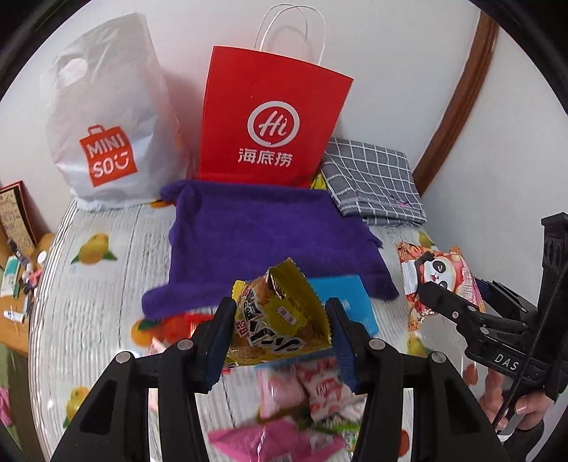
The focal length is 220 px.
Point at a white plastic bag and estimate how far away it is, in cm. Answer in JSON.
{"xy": [113, 133], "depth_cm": 20.6}
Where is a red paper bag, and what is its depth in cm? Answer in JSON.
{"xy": [271, 109], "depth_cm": 28.8}
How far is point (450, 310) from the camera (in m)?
0.12
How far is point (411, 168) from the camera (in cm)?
63.4
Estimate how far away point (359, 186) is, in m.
0.44
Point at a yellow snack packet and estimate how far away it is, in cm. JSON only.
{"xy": [280, 318], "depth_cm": 10.0}
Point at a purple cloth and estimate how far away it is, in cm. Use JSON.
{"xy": [229, 231], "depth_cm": 34.5}
